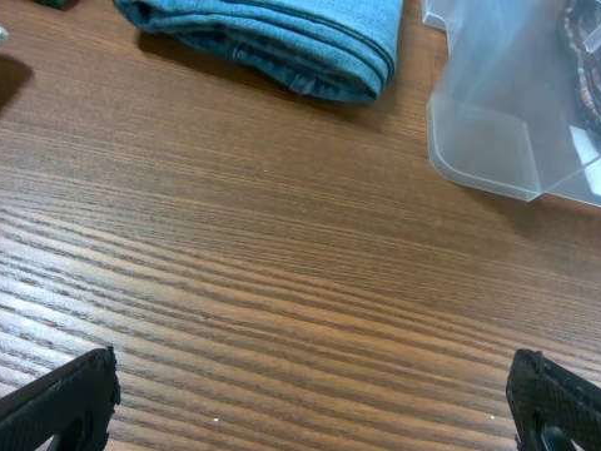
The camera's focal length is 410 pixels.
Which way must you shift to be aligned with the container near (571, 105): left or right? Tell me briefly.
Right.
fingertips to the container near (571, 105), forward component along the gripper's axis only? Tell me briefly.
Roughly 134 mm.
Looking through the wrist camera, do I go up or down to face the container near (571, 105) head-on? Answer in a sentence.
Head up to aim at the container near (571, 105).
